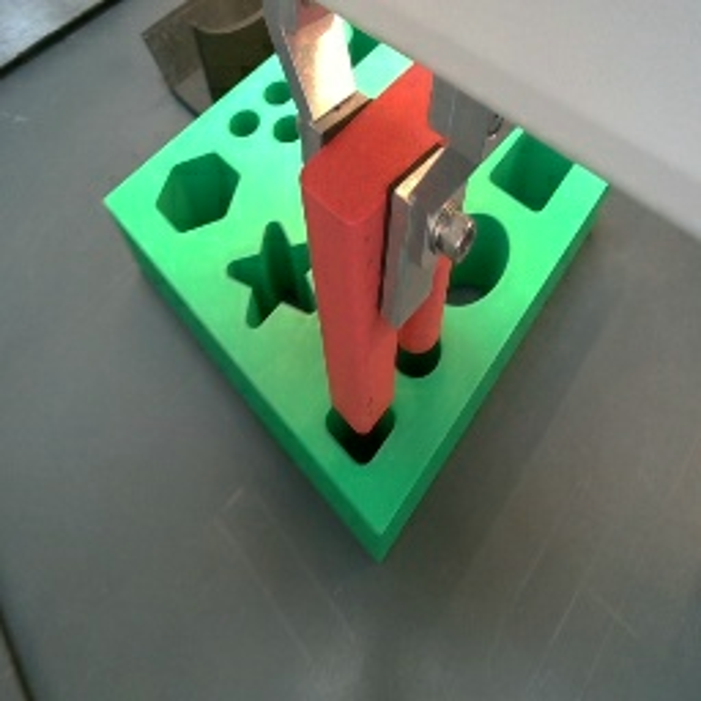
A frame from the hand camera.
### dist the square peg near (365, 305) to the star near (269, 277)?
It's about 13.7cm.

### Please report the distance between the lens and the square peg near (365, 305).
The square peg near (365, 305) sits about 13.6cm away.

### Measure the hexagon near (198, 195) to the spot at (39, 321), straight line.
The distance is about 12.9cm.

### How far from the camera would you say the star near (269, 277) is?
Close to 26.0cm.

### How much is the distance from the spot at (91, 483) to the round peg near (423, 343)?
Somewhere around 19.8cm.

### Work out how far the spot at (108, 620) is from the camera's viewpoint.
Maybe 21.8cm.

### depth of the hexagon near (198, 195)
About 29.6cm from the camera.

